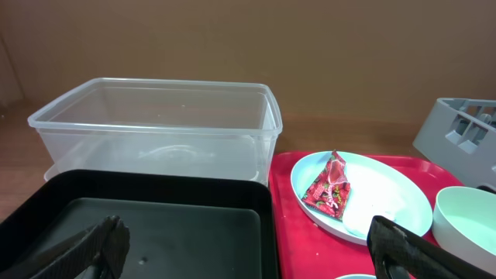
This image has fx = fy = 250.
Where does the red wrapper sit, left or right, with respect to the gripper?
=> right
In the wrist view, how should the gripper be shifted to sit in line with the red serving tray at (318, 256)? I need it in centimeters. Number only. Count right and down as positive.
=> 7.7, 16.4
Forward distance along the gripper's pointing direction, fingertips to the red wrapper? I need it in centimeters. Number only.
=> 20.8
How far does the hand have to reach forward to get level with the red serving tray? I need it in centimeters. Number only.
=> 12.1
